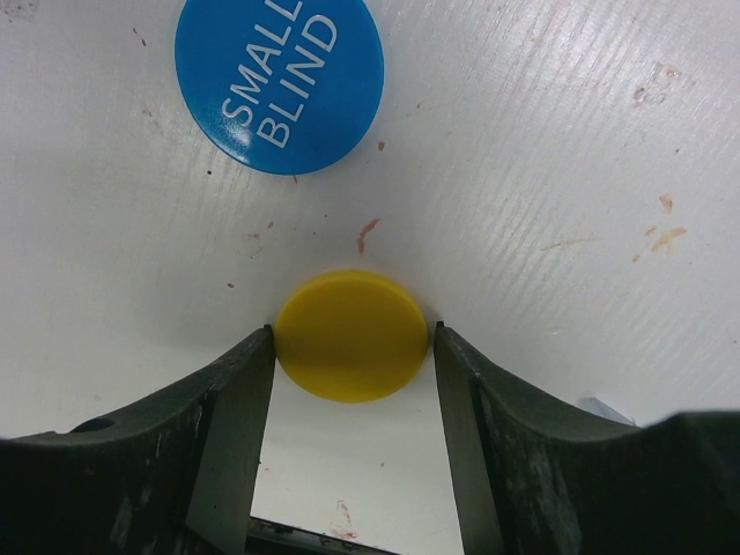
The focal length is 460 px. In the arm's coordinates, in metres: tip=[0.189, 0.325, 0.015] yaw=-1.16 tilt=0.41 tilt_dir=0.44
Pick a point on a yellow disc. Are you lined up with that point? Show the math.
Yellow disc: pixel (350, 330)
Spot straight below the gripper: (354, 339)
Error right in the image ~ 0.000 m
Error up in the image ~ 0.007 m
Image right, in the arm's axes = (cos(yaw), sin(yaw)) = (cos(-1.16), sin(-1.16)) = (0.399, -0.917)
Image up, in the arm's axes = (-sin(yaw), cos(yaw)) = (0.917, 0.399)
Move = error right * image right + error up * image up = 0.000 * (0.399, -0.917) + 0.007 * (0.917, 0.399) = (0.006, 0.003) m
Target = tip + move = (0.189, 0.325) + (0.006, 0.003) = (0.195, 0.328) m
Length of the move = sqrt(0.006**2 + 0.003**2) = 0.007 m
Lined up (within 0.02 m)? 0.007 < 0.02, so yes
